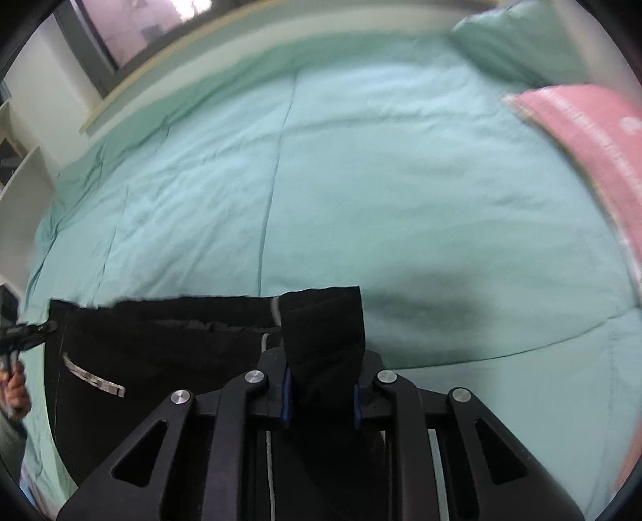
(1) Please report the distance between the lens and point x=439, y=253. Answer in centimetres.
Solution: 18.3 centimetres.
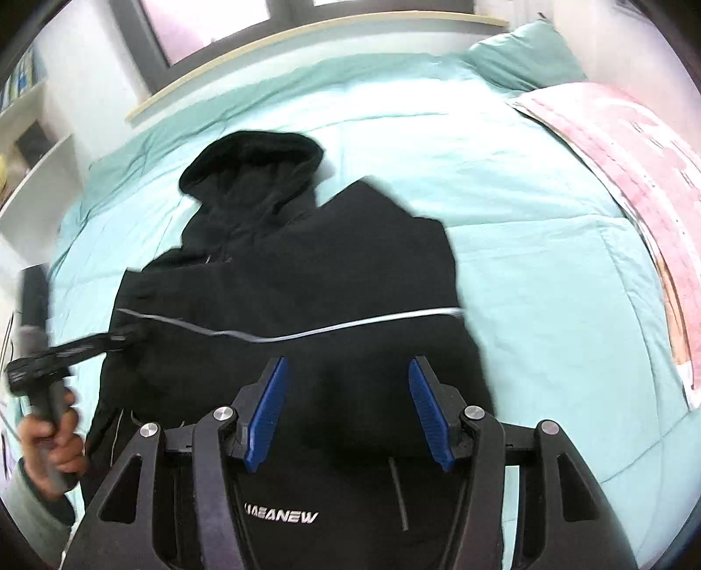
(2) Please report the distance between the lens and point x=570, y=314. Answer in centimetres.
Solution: 22.1 centimetres.
